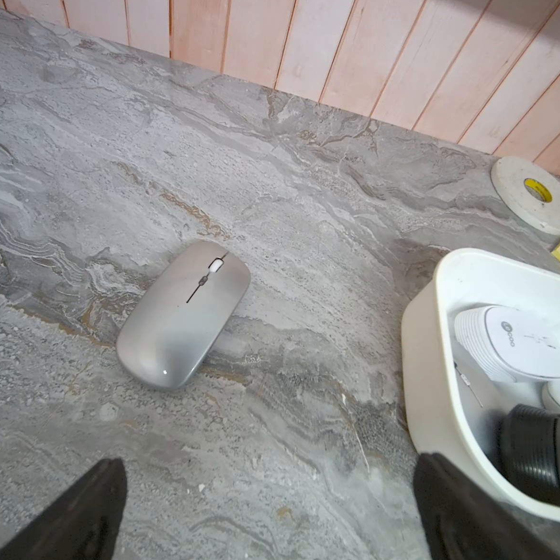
the silver mouse grip opening = 5.4 centimetres
length of the silver mouse = 10.4 centimetres
